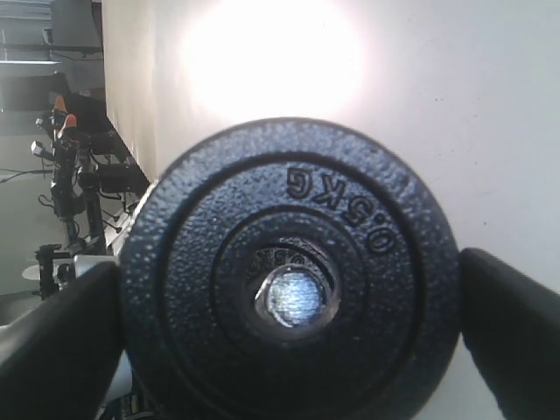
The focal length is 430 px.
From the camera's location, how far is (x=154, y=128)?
3.359 ft

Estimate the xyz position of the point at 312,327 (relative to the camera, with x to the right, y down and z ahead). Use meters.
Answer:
(0.007, 0.028, 0.090)

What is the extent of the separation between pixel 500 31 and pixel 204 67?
20.39 inches

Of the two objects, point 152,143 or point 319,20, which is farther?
point 152,143

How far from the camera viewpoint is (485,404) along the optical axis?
0.745 feet

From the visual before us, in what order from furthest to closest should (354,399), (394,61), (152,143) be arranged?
(152,143) > (394,61) > (354,399)

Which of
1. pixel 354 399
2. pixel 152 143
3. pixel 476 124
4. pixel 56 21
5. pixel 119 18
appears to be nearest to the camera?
pixel 354 399

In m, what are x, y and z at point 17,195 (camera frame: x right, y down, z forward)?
(-1.782, 0.031, 2.970)

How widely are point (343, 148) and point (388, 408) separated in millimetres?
49

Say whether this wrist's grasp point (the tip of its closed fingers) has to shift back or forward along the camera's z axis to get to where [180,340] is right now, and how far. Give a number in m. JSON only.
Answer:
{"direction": "back", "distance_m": 0.030}

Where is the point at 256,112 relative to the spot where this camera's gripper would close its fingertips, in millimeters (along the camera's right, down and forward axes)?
(-25, -121, 370)

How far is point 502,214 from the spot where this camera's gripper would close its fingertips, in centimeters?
15.0

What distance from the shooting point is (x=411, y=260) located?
0.092 metres

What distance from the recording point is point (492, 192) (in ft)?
0.731

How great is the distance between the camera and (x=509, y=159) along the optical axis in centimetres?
21.4

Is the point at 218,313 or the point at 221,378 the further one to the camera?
the point at 218,313

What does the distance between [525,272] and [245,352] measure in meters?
0.179

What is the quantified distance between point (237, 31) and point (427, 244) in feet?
1.659

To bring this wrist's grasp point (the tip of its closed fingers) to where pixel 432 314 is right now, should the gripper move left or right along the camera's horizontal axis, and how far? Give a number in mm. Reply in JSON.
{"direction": "right", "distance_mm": 33}

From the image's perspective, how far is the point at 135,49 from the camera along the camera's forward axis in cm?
123.8

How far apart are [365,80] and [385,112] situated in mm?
35

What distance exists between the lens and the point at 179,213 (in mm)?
90

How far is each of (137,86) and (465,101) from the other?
1.121 meters

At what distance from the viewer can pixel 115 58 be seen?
157.8 cm

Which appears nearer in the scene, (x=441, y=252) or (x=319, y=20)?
(x=441, y=252)

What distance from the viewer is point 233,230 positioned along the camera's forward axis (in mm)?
90

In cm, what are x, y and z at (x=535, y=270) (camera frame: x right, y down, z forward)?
(11.9, 3.7, 20.3)
